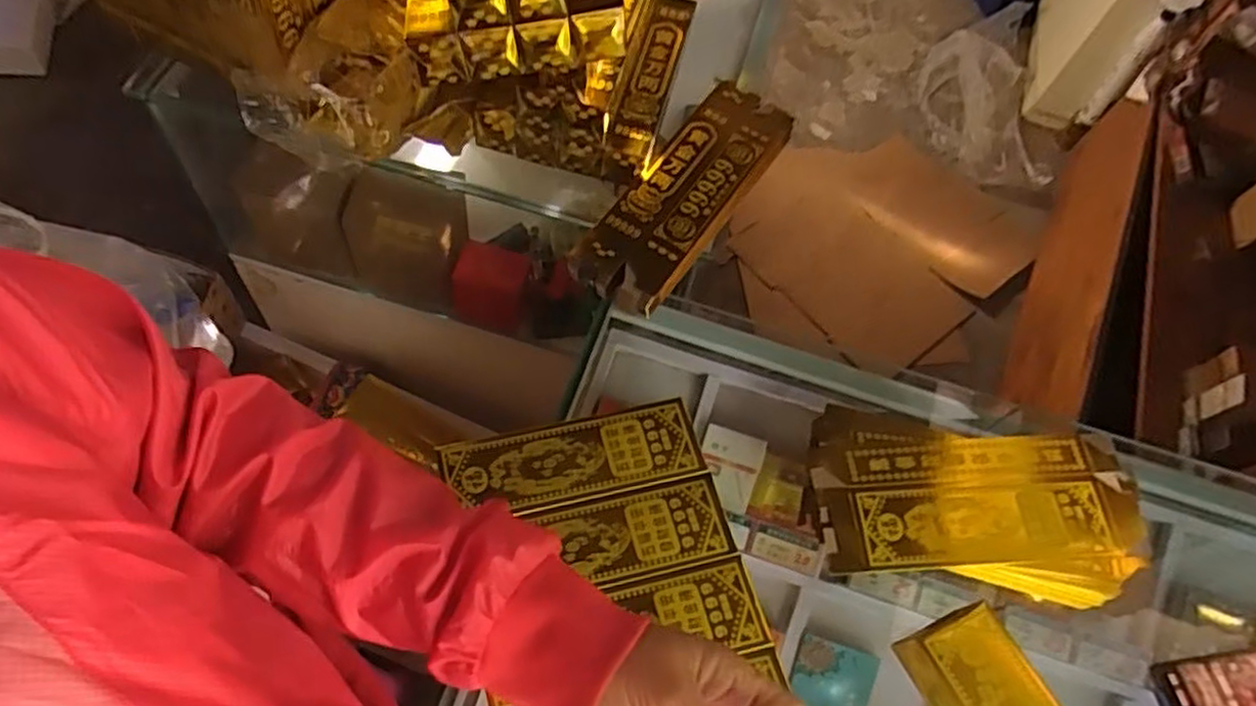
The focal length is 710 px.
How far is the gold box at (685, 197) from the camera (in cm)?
67.8
